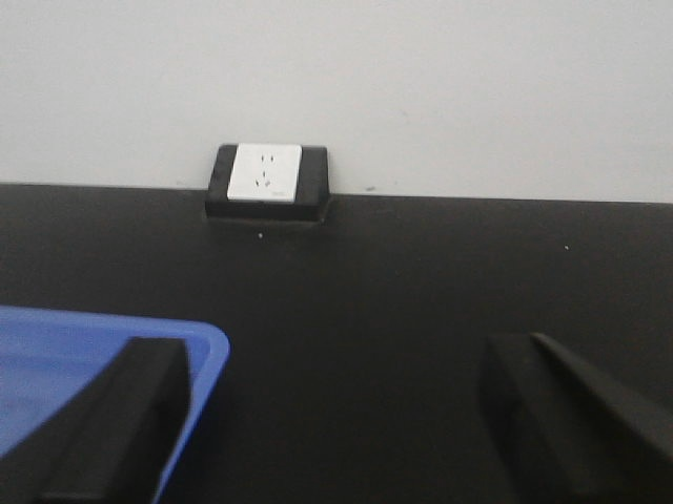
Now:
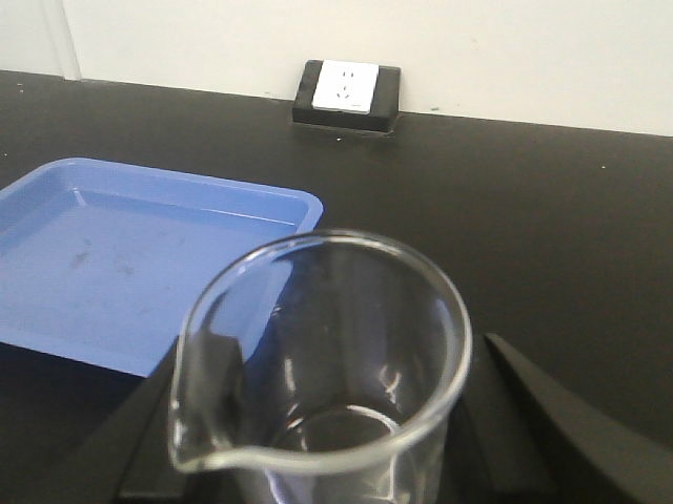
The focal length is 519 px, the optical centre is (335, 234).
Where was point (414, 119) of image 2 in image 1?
[348, 202]
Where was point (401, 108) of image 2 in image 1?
[332, 190]
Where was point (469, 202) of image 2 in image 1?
[418, 310]
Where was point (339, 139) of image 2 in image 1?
[261, 235]
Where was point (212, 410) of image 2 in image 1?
out of view
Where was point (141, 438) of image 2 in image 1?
on the gripper
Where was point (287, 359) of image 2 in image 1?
out of view
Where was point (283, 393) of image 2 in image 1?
out of view
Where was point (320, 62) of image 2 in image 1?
[234, 146]
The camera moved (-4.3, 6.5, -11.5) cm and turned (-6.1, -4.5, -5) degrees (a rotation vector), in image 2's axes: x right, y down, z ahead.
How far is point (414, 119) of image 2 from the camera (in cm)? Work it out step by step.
Same point in image 1: (348, 202)
Lens distortion: small
With the camera's turn undone = (348, 202) rotated by (6.1, 4.5, 5) degrees = (395, 149)
Disparity in y = 149 − 119 = 30 px
Pixels from centre = 149 − 234 = -85 px
Depth = (focal length × move down − pixels from centre × move ahead) / disparity = (519 × 6.5 − (-85) × (-11.5)) / 30 = (3373.5 − 977.5) / 30 = 2396 / 30 = 79.9 cm
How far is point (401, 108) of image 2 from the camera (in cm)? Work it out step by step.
Same point in image 1: (332, 190)
Lens distortion: small
With the camera's turn undone = (332, 190) rotated by (6.1, 4.5, 5) degrees = (379, 135)
Disparity in y = 135 − 108 = 27 px
Pixels from centre = 135 − 234 = -99 px
Depth = (focal length × move down − pixels from centre × move ahead) / disparity = (519 × 6.5 − (-99) × (-11.5)) / 27 = (3373.5 − 1138.5) / 27 = 2235 / 27 = 82.8 cm
